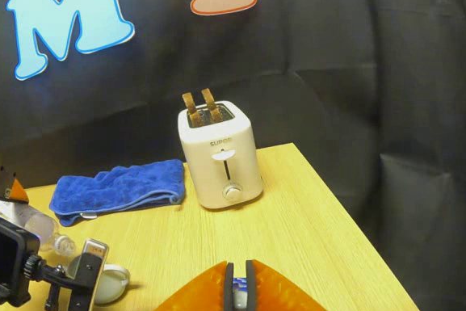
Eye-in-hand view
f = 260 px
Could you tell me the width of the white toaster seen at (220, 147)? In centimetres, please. The white toaster seen at (220, 147): about 11 cm.
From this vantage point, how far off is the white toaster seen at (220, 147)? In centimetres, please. Looks like 40 cm.
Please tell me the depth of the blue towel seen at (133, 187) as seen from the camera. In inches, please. Somewhere near 20 in.
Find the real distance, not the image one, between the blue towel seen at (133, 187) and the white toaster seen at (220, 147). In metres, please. They're about 0.24 m apart.
